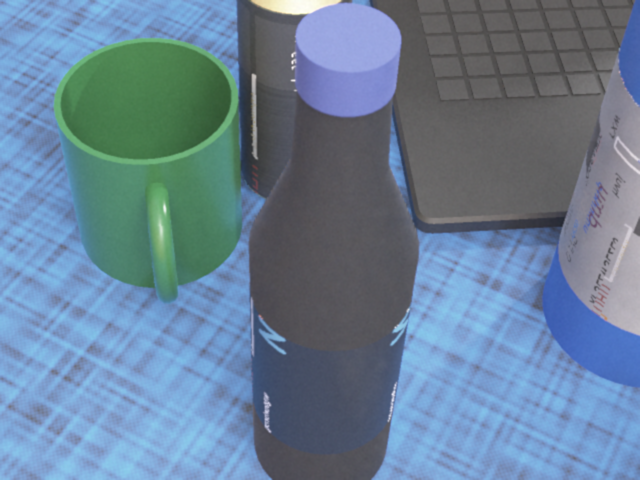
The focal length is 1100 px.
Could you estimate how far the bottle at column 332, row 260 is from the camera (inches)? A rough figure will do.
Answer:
14 in
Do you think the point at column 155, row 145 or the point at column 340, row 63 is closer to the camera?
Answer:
the point at column 340, row 63
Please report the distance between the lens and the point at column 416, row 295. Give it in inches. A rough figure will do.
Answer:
21 in
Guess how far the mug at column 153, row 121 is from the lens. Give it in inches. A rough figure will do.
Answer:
22 in
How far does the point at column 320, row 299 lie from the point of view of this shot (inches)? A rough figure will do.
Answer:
14 in
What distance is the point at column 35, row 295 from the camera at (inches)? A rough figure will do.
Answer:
21 in
